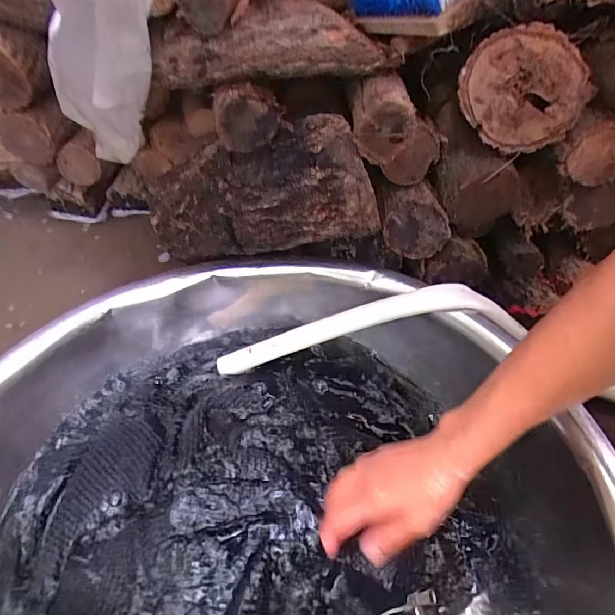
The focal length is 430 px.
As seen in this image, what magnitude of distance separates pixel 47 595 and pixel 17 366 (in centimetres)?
23.0

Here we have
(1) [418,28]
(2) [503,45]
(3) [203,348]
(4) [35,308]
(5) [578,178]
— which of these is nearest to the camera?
(1) [418,28]

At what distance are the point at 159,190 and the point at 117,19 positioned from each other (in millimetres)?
214

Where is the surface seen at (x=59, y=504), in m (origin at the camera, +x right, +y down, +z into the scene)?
(-0.264, 0.210, 0.462)

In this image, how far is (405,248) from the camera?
574mm

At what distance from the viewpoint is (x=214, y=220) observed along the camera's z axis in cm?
52.2

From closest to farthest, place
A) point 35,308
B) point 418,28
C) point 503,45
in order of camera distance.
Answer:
point 418,28 → point 503,45 → point 35,308

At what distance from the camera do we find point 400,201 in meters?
0.553

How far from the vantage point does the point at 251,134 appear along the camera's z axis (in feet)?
1.566

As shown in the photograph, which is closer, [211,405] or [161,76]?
[161,76]

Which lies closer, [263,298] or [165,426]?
[165,426]

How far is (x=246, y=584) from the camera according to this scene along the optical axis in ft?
1.329

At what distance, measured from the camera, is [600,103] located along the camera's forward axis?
45.4cm

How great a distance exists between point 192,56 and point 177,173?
0.461 ft

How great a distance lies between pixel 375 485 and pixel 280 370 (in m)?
0.214

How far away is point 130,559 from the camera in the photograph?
0.417 m

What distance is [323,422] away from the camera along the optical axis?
53.1 cm

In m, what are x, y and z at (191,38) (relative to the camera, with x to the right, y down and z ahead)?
(-0.113, -0.263, 0.425)

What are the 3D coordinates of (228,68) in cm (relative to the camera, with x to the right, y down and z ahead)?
(-8.3, -25.3, 45.9)

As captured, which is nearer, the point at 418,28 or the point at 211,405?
the point at 418,28

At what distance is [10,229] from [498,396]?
3.188ft

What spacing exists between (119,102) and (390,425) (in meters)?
0.481

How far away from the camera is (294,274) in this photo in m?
0.590
